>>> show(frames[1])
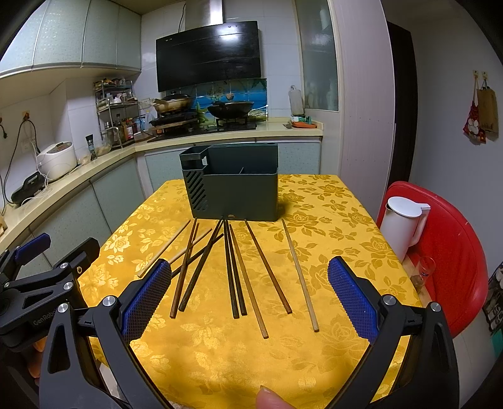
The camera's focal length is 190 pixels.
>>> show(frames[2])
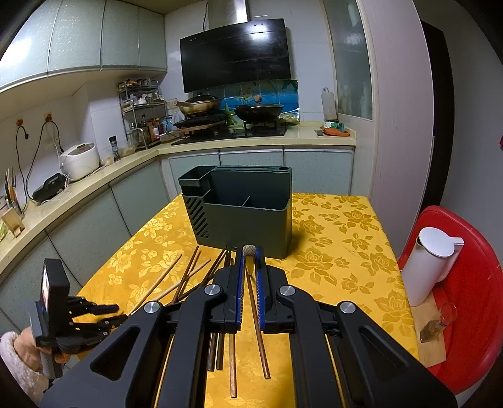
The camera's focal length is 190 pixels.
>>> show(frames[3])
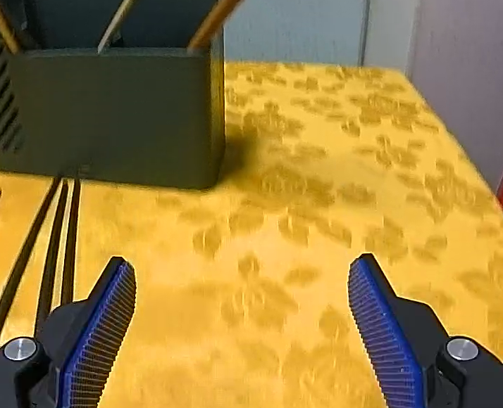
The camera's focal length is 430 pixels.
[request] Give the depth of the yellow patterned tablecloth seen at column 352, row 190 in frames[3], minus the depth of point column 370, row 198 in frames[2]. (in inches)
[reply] -14.9
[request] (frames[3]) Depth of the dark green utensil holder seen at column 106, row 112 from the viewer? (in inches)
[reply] 11.7
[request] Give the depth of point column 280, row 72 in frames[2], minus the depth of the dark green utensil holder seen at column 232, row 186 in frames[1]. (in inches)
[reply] 27.9
